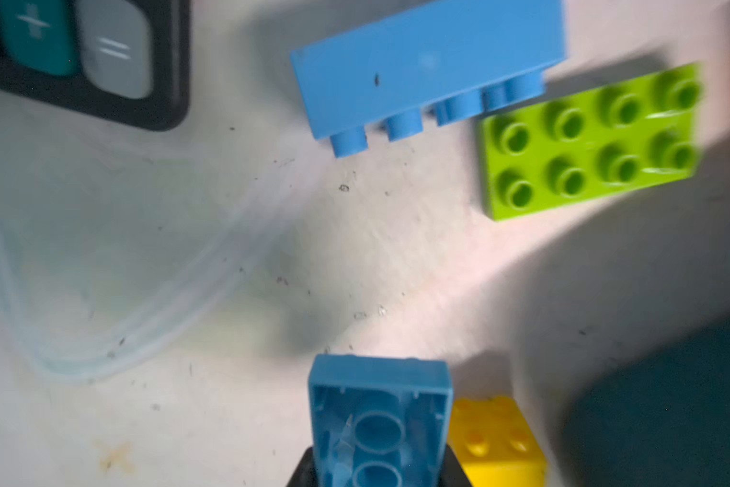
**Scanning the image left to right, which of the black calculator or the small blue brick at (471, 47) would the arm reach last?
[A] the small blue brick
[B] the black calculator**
A

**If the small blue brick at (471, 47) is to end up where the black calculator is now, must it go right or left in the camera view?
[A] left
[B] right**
A

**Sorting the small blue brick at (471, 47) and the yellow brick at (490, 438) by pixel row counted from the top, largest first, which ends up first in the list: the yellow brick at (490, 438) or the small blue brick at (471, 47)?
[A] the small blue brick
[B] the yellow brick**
B

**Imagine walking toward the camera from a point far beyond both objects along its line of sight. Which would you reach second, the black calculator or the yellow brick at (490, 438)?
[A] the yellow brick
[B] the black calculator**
B

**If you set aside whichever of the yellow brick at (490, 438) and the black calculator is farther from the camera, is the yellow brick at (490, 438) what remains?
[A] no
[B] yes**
A

